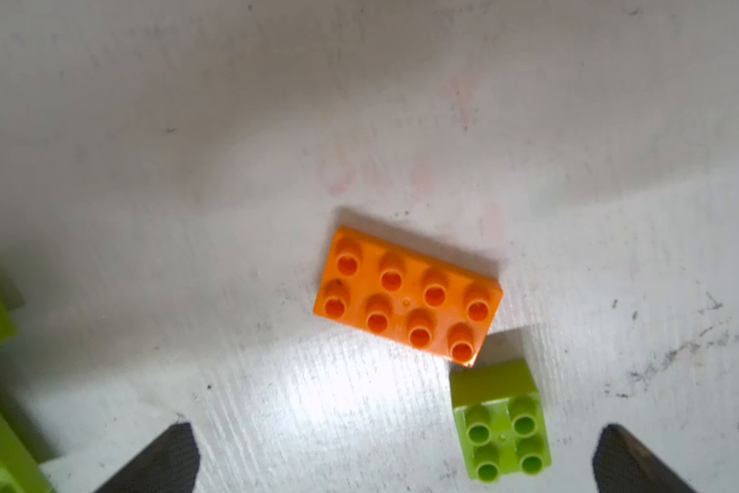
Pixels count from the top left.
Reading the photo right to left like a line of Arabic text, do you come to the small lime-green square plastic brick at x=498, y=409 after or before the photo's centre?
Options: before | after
before
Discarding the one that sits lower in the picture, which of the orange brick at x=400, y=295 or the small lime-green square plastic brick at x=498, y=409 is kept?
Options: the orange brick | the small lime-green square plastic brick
the orange brick
